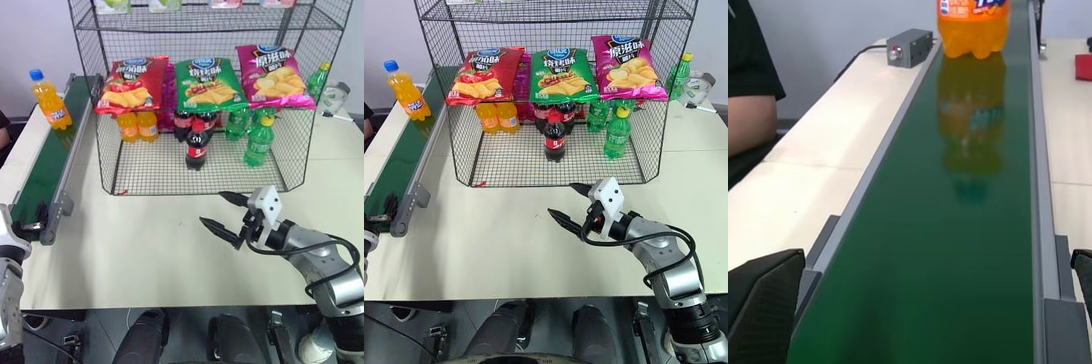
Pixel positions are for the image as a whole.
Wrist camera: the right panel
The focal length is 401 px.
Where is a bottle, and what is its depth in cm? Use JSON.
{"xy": [973, 21], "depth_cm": 32.3}
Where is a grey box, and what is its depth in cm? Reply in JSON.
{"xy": [911, 45], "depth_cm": 53.1}
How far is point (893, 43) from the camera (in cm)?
54.6
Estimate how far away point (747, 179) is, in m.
0.38
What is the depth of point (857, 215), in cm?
18.8
